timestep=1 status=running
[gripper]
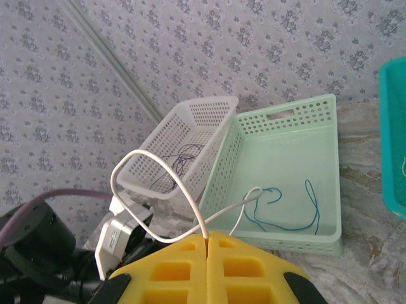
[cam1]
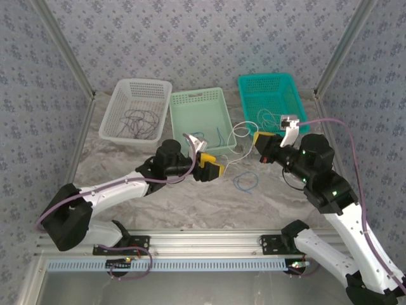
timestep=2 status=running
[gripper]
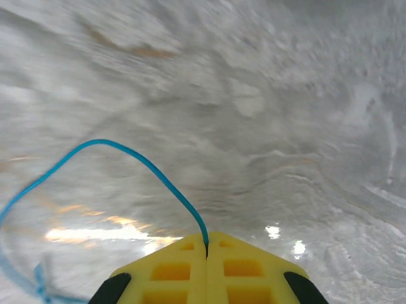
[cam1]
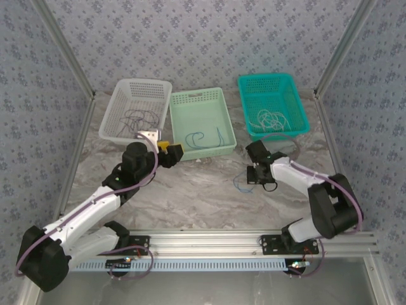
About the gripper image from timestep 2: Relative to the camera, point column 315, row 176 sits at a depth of 0.105m.
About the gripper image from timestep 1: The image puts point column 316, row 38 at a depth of 0.543m.
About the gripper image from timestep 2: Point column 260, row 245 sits 0.111m from the camera.
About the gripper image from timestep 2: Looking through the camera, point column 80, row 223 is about 0.110m away.
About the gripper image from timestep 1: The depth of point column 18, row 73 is 0.672m.
